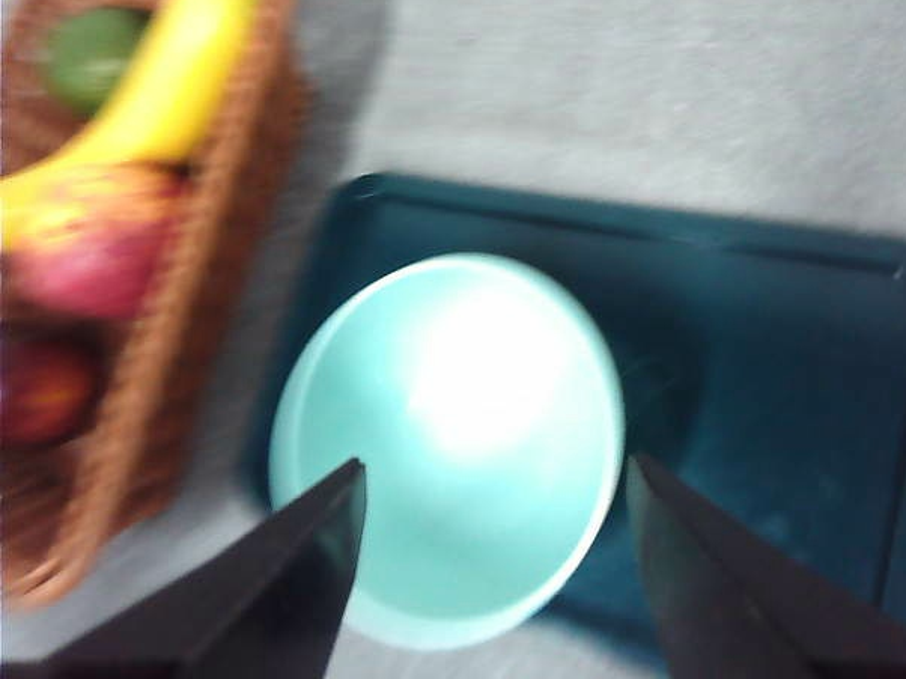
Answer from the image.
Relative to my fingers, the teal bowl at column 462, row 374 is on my left.
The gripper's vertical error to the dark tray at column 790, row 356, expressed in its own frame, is 2.9 centimeters down.
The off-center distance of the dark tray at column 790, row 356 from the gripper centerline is 10.5 centimeters right.
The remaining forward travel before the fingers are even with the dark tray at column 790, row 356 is 11.6 centimeters.
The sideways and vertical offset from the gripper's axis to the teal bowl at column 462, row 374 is 1.3 centimeters left and 5.2 centimeters down.
